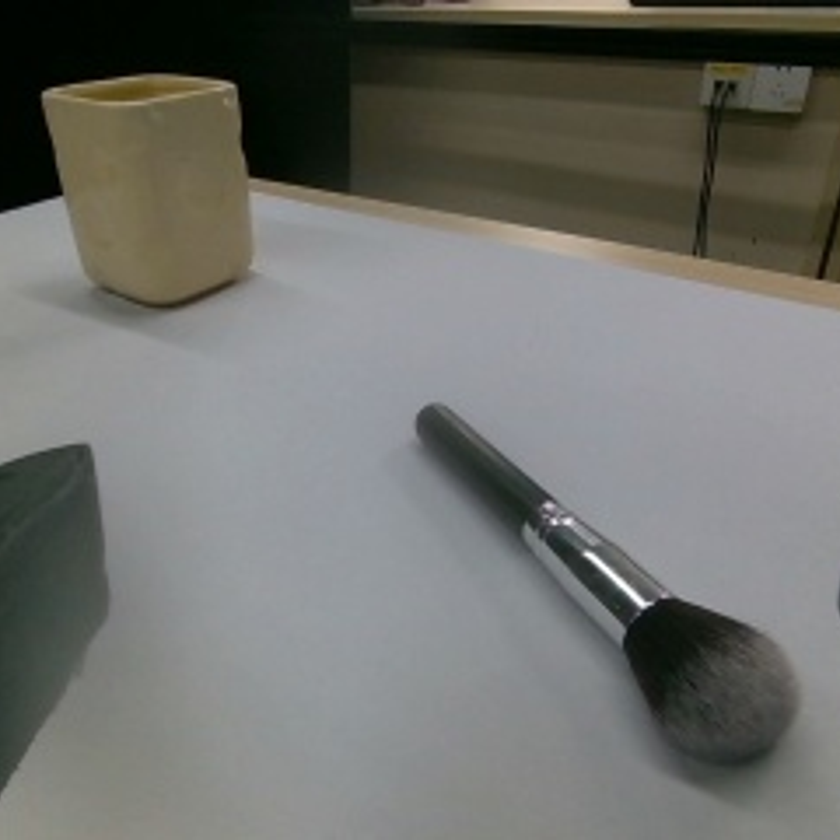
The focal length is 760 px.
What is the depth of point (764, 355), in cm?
35.1
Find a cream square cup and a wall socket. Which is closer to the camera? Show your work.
Cream square cup: pixel (152, 183), depth ≈ 38.1 cm
Wall socket: pixel (750, 85), depth ≈ 128.5 cm
Comparison: 38.1 < 128.5
Answer: cream square cup
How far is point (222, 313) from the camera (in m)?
0.411
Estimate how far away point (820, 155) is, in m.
1.295
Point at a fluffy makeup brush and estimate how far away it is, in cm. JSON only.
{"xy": [607, 586], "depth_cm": 20.6}
